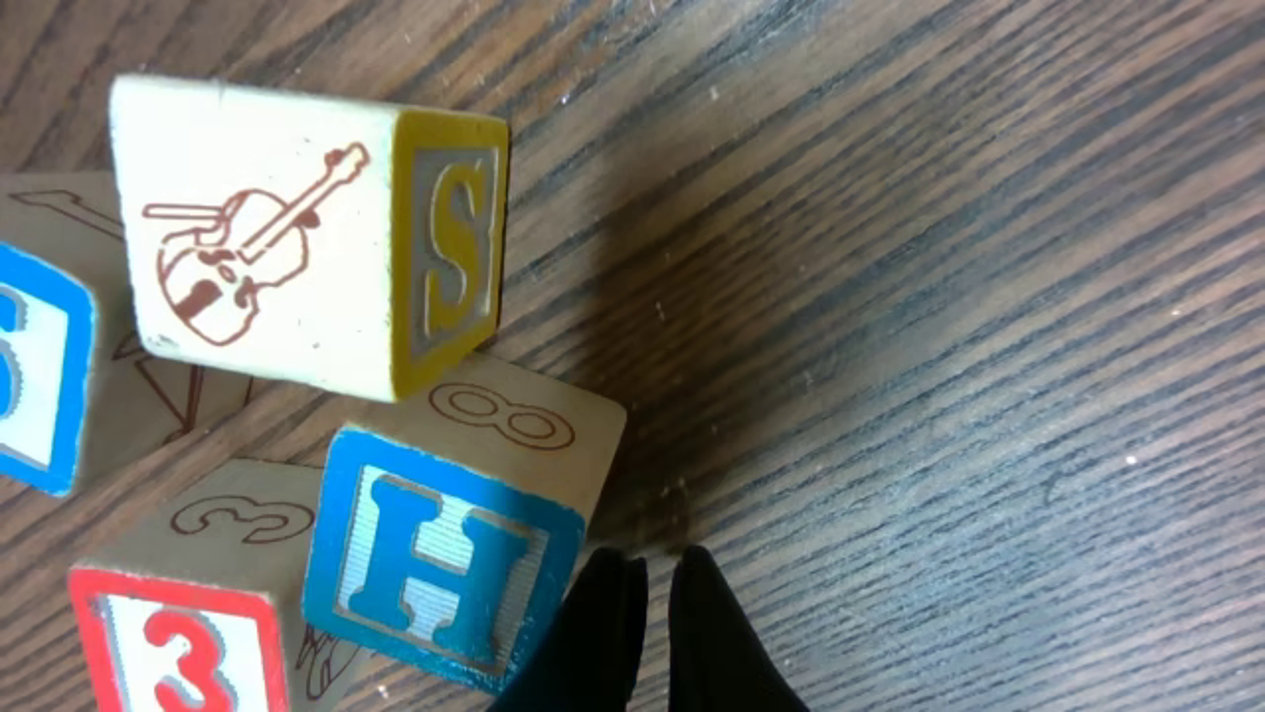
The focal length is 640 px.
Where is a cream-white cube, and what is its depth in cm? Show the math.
Location: (257, 248)
Endpoints: (285, 378), (318, 97)
Apparent size = √((318 − 285)² + (378 − 97)²) = 283 px
Actual size ≈ 2.9 cm
Distance = focal length × actual size ÷ apparent size = 640 × 2.9 ÷ 283 = 6.6 cm
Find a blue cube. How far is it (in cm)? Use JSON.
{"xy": [36, 366], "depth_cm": 7.3}
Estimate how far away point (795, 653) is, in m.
0.107
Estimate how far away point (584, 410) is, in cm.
9.2
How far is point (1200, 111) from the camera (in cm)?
7.5
